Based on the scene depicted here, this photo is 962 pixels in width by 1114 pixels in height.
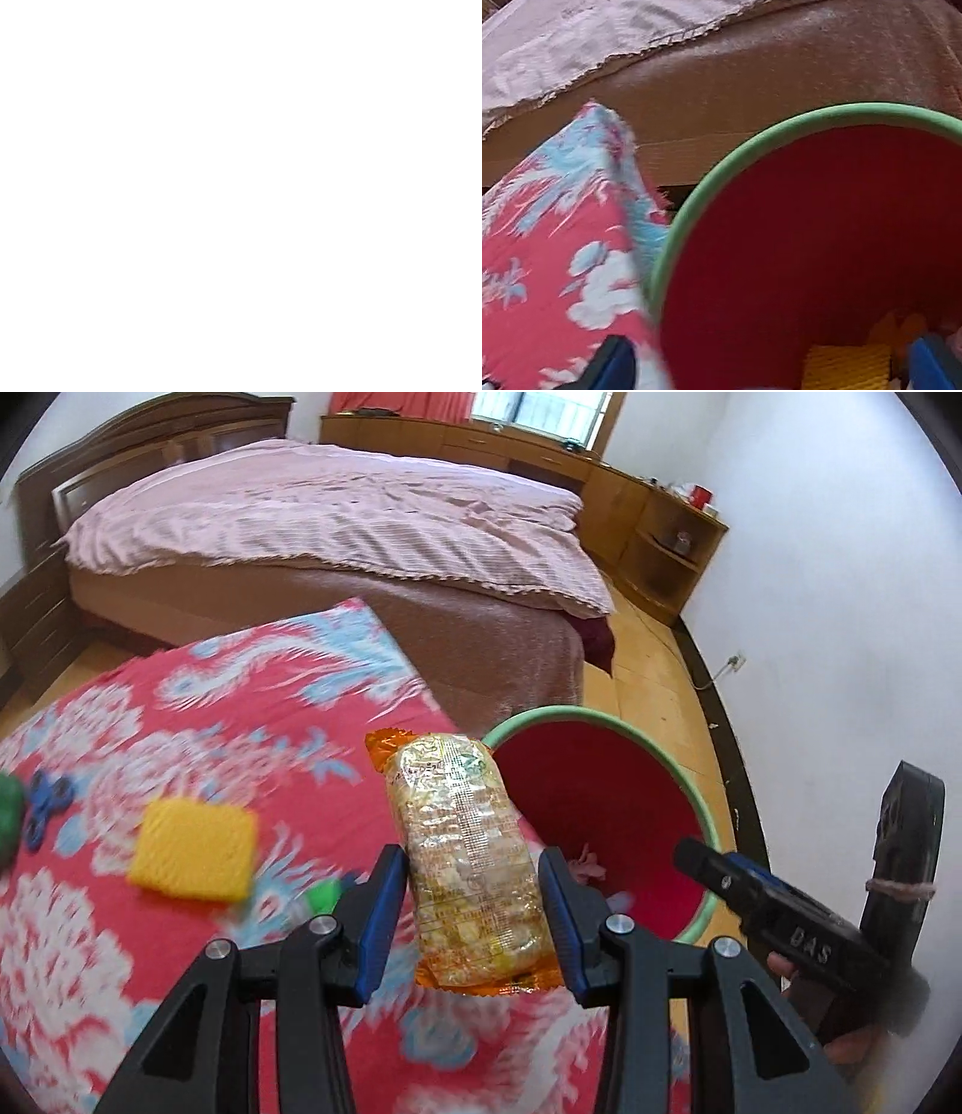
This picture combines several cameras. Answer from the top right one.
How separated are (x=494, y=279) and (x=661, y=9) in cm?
59.6

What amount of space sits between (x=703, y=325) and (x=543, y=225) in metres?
0.144

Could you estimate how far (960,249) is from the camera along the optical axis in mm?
299

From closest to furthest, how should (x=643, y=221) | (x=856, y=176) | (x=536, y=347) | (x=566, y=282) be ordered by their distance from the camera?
1. (x=536, y=347)
2. (x=566, y=282)
3. (x=856, y=176)
4. (x=643, y=221)

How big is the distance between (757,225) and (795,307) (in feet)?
0.308

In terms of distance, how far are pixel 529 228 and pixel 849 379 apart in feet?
0.977

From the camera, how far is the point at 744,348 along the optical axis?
0.333 meters

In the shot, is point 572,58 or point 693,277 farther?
point 572,58

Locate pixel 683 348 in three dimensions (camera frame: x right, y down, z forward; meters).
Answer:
(-0.026, 0.100, 0.280)

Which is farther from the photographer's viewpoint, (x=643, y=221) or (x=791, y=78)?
(x=791, y=78)

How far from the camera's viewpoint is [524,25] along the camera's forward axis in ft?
5.180

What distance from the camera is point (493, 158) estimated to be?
1293 mm

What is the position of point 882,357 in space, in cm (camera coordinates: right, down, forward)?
(14.1, 14.3, 35.9)

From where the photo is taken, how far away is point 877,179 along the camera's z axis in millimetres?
285

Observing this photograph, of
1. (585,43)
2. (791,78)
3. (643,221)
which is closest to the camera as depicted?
(643,221)

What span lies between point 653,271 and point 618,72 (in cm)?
61.4

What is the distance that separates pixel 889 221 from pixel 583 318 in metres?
0.219

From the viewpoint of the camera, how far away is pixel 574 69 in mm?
886

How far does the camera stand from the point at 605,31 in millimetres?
853

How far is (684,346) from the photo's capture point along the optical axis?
0.920ft

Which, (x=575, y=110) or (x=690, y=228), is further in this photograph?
(x=575, y=110)

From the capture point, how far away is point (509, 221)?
366 millimetres

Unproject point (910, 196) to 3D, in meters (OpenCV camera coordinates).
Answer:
(0.127, 0.000, 0.282)
